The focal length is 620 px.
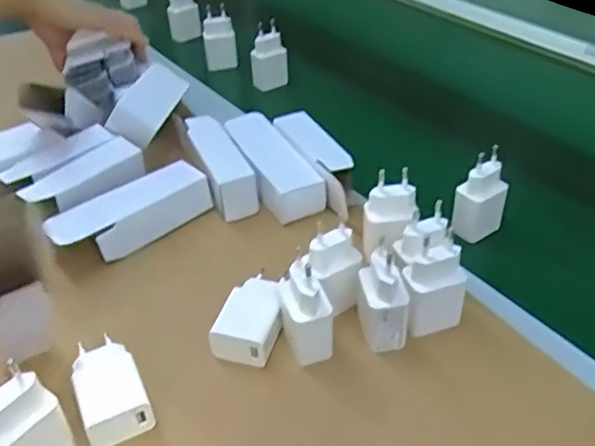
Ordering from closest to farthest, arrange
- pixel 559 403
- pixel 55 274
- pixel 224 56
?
pixel 559 403 < pixel 55 274 < pixel 224 56

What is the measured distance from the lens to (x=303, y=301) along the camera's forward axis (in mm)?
390

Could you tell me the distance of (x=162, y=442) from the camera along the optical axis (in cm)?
38.0

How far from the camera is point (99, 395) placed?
376 millimetres

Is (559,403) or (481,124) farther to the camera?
(481,124)

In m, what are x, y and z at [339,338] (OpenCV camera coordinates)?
(0.030, 0.081, 0.435)

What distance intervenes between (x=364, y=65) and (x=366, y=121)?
7.2 cm

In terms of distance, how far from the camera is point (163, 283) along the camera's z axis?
0.517 m

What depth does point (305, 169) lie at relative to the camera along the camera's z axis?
0.536 m

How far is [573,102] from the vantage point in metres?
0.826

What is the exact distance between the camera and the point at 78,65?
67.8cm

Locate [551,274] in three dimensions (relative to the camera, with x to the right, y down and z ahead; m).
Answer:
(0.335, 0.069, 0.819)

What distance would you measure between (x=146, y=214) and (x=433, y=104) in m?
0.459

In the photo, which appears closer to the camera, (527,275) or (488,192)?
(488,192)

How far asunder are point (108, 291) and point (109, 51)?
305mm

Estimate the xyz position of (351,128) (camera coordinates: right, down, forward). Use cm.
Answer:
(7.0, -12.3, 81.2)

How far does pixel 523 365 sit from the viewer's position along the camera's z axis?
39.1 cm

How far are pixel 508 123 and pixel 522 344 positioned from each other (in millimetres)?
505

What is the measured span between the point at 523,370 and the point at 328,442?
0.130m

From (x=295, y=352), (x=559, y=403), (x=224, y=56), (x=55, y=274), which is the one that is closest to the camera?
(x=559, y=403)

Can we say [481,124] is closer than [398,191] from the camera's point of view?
No

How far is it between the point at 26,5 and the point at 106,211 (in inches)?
11.96

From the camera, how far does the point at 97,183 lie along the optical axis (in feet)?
1.737
